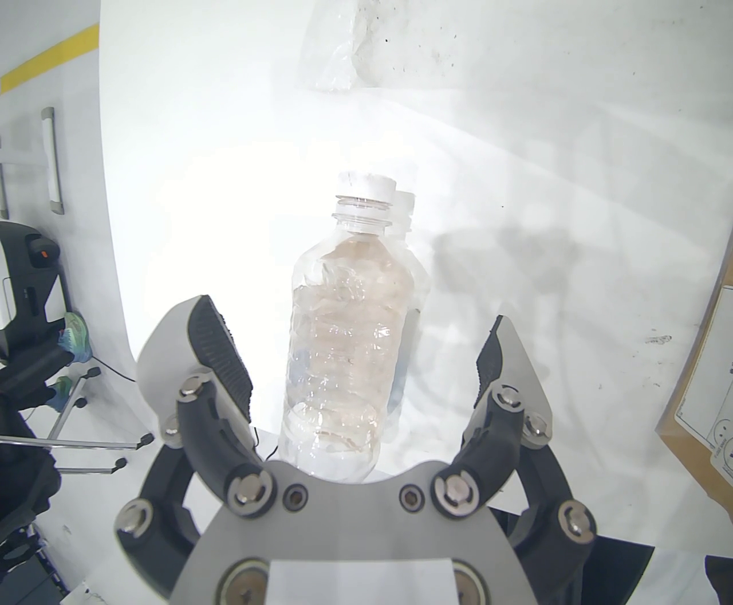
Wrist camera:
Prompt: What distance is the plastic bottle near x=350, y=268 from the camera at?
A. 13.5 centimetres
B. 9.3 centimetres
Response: A

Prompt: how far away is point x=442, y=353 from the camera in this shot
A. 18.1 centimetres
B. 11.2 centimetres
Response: A

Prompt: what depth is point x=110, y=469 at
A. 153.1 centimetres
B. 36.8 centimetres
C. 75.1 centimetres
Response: A

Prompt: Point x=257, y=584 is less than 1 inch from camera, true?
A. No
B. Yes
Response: A

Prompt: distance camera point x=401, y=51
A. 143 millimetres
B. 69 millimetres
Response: A

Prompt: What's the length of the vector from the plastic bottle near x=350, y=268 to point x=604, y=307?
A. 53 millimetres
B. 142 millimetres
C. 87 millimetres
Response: B

